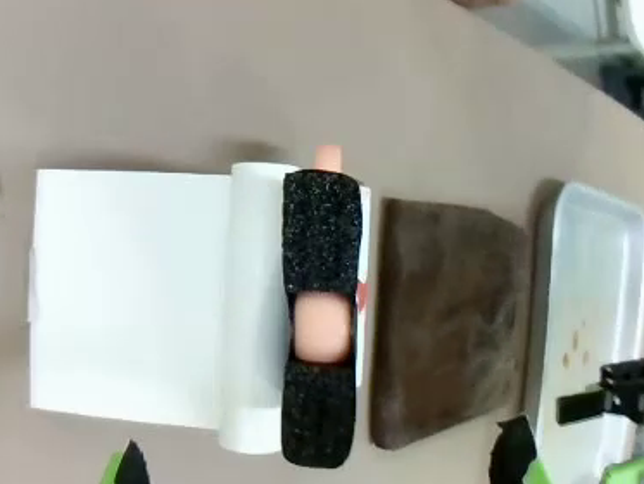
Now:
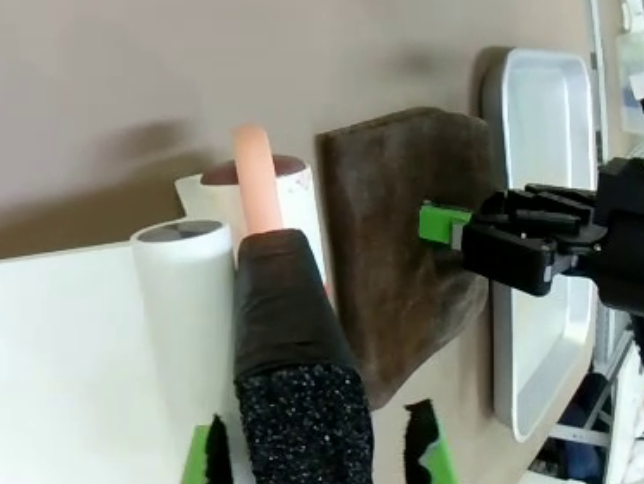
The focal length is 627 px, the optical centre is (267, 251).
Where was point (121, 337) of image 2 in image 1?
[204, 240]
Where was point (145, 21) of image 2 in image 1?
[267, 67]
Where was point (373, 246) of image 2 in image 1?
[415, 303]
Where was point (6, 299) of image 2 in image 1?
[128, 199]
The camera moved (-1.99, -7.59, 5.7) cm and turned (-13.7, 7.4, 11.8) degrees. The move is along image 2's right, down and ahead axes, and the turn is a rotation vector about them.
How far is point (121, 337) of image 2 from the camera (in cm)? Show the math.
Same point in image 1: (204, 240)
Lens distortion: small
Without the rotation = (204, 240) rotated by (13.7, -7.4, -11.8) degrees = (101, 108)
Disparity in y = 108 − 337 = -229 px
Pixels from centre = 108 − 251 = -143 px
Depth = (focal length × move down − pixels from centre × move ahead) ÷ disparity = (627 × (-7.59) − (-143) × 5.7) ÷ (-229) = (-4758.93 − (-815.1)) ÷ (-229) = -3943.83 ÷ (-229) = 17.2 cm
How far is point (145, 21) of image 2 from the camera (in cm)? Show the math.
Same point in image 1: (267, 67)
Lens distortion: too large to triangulate
Estimated depth ≈ 23.6 cm
